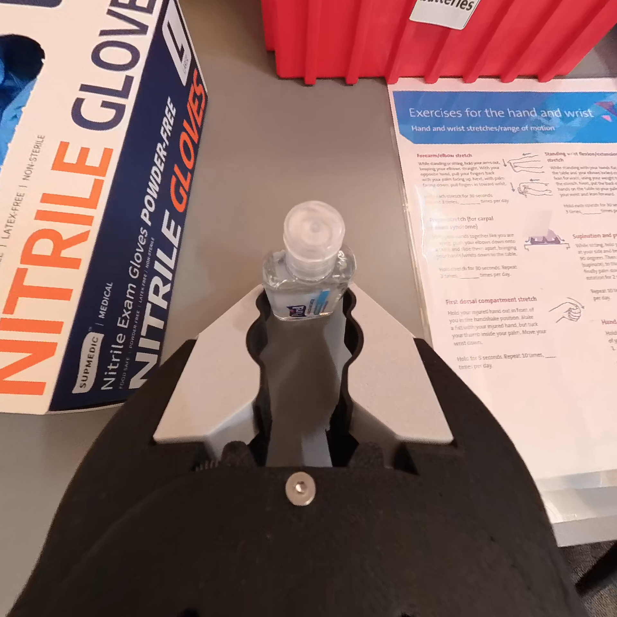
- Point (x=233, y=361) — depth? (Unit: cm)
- 8.5 cm
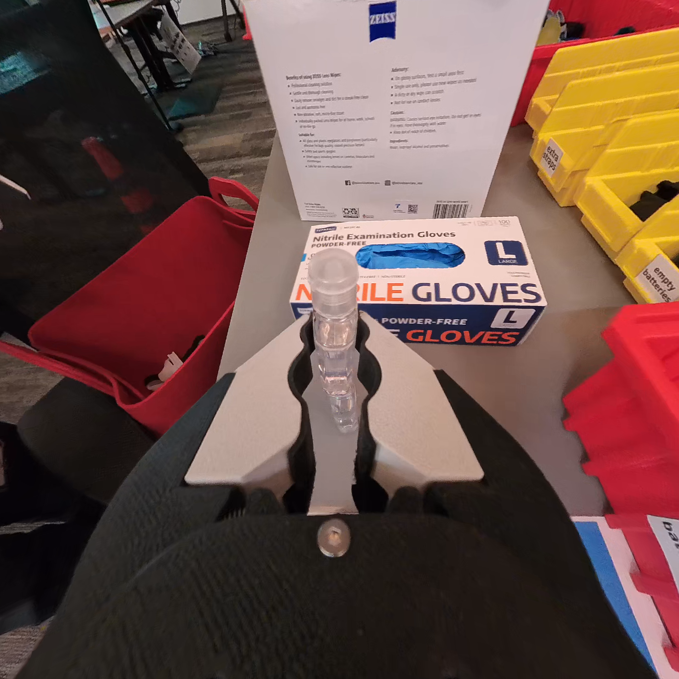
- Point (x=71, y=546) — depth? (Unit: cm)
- 53.5 cm
